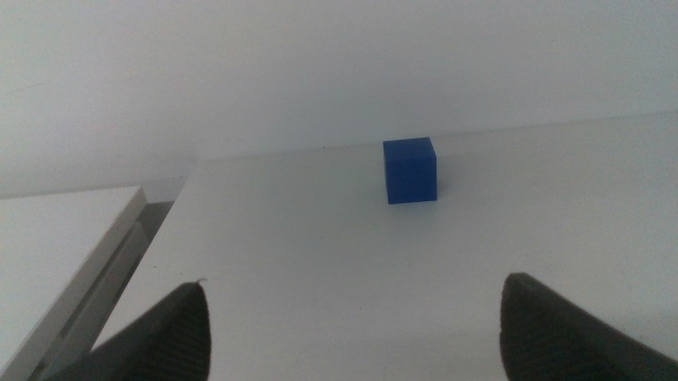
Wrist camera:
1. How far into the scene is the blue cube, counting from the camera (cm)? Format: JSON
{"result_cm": 49.2}
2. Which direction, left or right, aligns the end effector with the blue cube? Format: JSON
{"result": "right"}
